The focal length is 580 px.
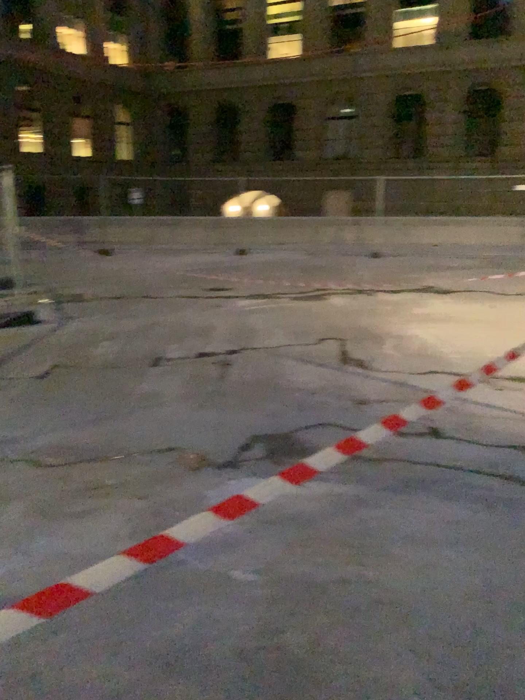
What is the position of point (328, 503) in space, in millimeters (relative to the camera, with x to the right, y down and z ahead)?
(353, 850, 3068)

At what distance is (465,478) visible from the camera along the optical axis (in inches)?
130

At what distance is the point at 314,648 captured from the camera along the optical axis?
6.87 ft

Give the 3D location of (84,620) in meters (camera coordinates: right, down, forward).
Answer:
(-0.69, 1.09, 2.27)

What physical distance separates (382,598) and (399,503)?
30.6 inches

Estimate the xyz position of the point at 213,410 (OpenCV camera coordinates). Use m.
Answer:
(-0.37, 0.52, 4.42)

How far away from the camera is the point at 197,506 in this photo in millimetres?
3074

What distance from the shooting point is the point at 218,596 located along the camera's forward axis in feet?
7.80

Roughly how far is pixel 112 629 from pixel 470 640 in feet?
4.38

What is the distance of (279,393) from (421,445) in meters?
1.39

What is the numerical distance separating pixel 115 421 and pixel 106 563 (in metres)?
3.31

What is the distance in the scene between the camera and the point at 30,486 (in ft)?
10.8

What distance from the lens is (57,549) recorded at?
8.87 ft

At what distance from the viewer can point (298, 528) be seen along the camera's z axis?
285 centimetres

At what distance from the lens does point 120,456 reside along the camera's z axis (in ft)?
12.0

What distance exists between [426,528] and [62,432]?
253 cm

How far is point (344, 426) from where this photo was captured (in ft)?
13.6

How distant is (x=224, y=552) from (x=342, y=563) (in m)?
0.54
